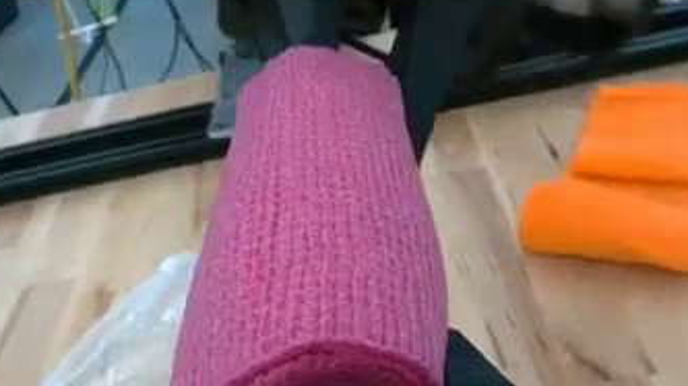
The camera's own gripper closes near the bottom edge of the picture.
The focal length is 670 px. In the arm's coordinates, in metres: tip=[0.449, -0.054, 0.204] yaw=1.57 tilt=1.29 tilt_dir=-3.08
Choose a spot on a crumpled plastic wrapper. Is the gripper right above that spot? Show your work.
Crumpled plastic wrapper: pixel (110, 370)
Going straight down, the gripper lands at: (402, 368)
Gap right in the image ≈ -0.199 m
Gap up in the image ≈ 0.214 m
Image right, in the arm's axes = (cos(yaw), sin(yaw)) = (cos(1.57), sin(1.57)) = (0.001, 1.000)
Image up, in the arm's axes = (-sin(yaw), cos(yaw)) = (-1.000, 0.001)
Move = gap right · image right + gap up · image up = -0.199 · (0.001, 1.000) + 0.214 · (-1.000, 0.001) = (-0.214, -0.199) m
Goal = tip + move = (0.449, -0.054) + (-0.214, -0.199) = (0.235, -0.253) m
Length of the move = √((-0.214)² + (-0.199)²) = 0.292 m
Lined up (within 0.02 m)? 0.292 ≥ 0.02, so no
